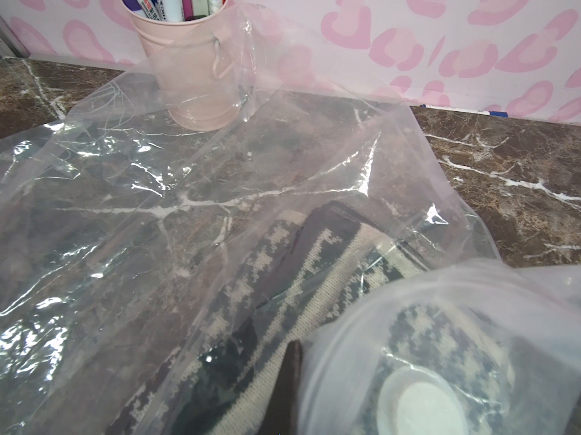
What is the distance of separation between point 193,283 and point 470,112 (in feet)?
1.496

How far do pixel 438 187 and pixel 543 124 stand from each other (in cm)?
25.1

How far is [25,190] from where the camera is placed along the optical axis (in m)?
0.262

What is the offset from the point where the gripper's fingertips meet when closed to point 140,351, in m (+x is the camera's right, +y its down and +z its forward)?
(-0.127, 0.053, 0.111)

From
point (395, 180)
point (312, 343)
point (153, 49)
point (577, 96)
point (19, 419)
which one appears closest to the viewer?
point (312, 343)

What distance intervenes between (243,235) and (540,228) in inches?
14.06

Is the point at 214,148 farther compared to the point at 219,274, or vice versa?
the point at 214,148

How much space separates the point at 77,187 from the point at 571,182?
0.616 m

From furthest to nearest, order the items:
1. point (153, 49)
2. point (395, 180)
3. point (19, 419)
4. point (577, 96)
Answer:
1. point (577, 96)
2. point (395, 180)
3. point (153, 49)
4. point (19, 419)

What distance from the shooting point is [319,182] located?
290 millimetres

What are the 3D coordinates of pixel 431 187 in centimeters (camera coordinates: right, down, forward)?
(17.8, -3.5, 29.9)

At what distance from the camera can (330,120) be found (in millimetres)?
338

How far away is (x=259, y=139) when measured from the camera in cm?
31.3

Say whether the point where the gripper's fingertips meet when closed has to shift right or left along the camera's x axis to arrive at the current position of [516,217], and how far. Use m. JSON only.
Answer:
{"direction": "right", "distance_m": 0.277}

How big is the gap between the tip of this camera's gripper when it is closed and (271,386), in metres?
0.075

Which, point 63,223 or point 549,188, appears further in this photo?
point 549,188

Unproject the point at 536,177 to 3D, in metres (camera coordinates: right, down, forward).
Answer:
(0.340, -0.052, 0.320)

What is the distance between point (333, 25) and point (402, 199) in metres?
0.232

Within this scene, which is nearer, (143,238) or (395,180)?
(143,238)

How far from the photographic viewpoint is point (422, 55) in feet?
1.113

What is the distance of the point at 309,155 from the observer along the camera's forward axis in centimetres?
30.8

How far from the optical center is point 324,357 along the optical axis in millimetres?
126

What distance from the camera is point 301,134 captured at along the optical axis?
32.2 cm

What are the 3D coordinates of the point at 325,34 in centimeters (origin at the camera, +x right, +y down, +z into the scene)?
(4.8, -23.3, 32.8)

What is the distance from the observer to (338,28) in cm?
32.0

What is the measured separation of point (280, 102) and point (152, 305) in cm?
27.9

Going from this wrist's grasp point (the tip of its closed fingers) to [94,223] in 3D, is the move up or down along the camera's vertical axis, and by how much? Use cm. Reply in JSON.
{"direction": "up", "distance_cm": 4.5}
